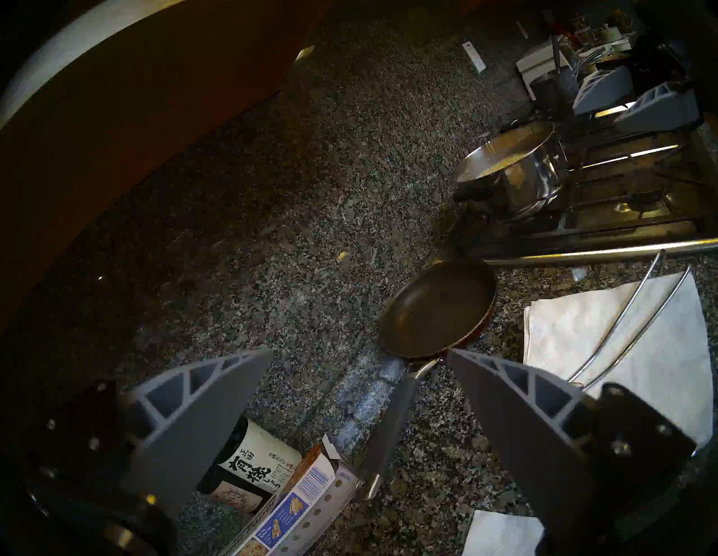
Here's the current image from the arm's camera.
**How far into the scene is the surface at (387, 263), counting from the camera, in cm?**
57.6

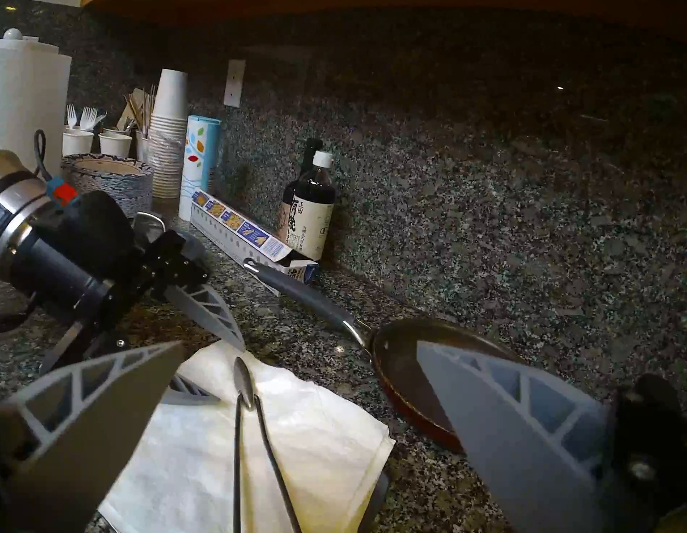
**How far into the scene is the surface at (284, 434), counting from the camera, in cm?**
24.2

